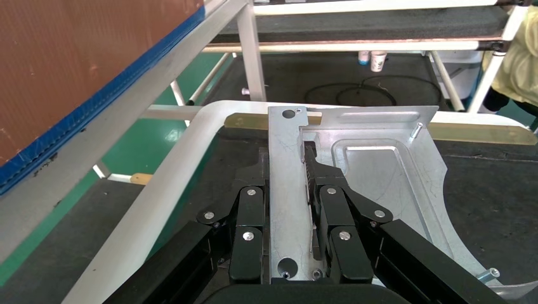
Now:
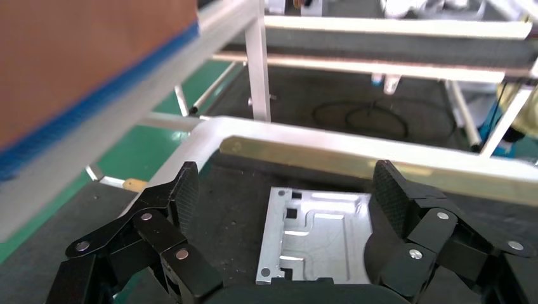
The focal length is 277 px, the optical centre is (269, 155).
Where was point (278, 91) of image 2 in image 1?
[269, 79]
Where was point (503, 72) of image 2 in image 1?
[476, 40]
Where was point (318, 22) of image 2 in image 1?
[301, 8]
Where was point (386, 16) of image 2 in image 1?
out of view
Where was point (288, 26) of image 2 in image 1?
[274, 13]
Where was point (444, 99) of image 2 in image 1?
[429, 73]
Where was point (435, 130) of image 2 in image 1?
[422, 102]
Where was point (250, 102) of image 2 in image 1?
[244, 92]
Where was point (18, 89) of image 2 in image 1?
[105, 50]
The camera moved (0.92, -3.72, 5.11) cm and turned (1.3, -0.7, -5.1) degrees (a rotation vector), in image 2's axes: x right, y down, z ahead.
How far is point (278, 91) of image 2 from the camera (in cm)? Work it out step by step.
Match in image 1: (269, 79)
Lens distortion: small
With the camera's turn undone = (269, 79) rotated by (-1.3, 0.7, 5.1) degrees = (279, 86)
Disparity in y = 86 − 91 = -5 px, too small to triangulate
Estimated depth ≈ 133.6 cm
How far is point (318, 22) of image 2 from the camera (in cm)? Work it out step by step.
Match in image 1: (301, 8)
Lens distortion: small
With the camera's turn undone = (301, 8) rotated by (-1.3, 0.7, 5.1) degrees = (317, 19)
Disparity in y = 19 − 22 = -3 px, too small to triangulate
Estimated depth ≈ 74.5 cm
